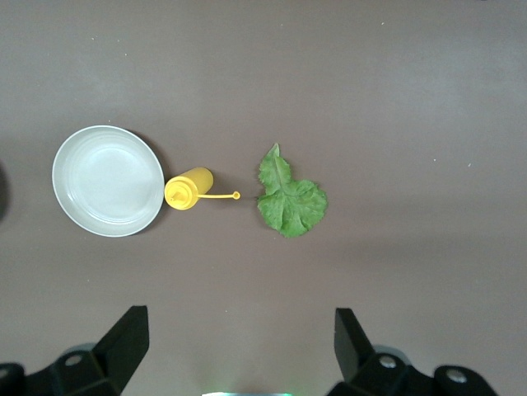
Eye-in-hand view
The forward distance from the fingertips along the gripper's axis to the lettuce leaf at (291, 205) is 16.4 inches.
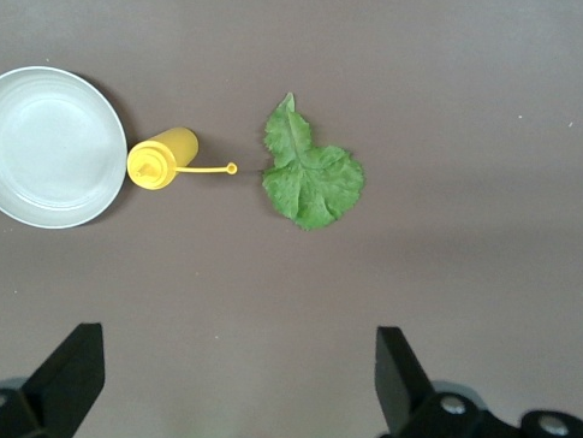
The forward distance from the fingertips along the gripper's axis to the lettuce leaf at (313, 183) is 16.4 inches.
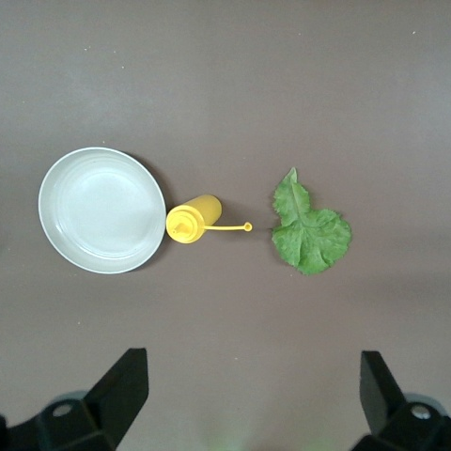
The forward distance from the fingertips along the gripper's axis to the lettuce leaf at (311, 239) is 16.4 inches.
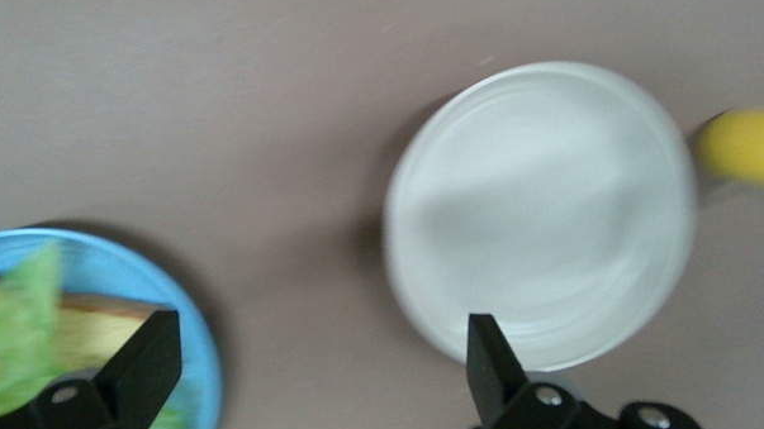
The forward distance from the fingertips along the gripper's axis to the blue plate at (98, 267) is 5.0 inches.
